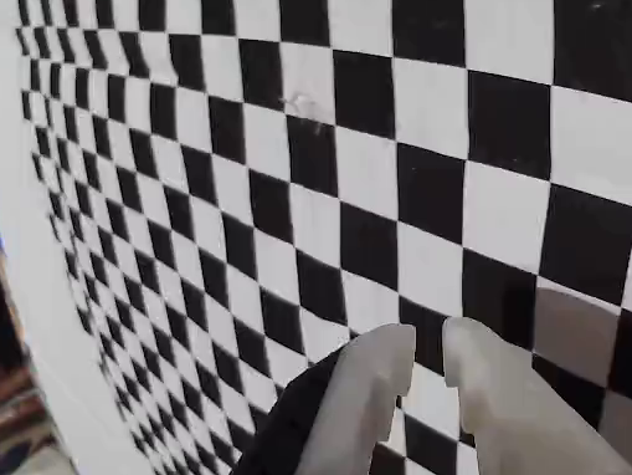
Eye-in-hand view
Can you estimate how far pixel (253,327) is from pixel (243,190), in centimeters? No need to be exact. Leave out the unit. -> 5
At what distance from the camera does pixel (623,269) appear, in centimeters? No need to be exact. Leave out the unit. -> 12
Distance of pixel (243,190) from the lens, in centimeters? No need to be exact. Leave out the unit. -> 21
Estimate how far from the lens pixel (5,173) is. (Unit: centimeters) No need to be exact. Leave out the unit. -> 47
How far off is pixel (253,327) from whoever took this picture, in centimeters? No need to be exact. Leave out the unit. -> 24
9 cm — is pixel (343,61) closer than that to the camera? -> No
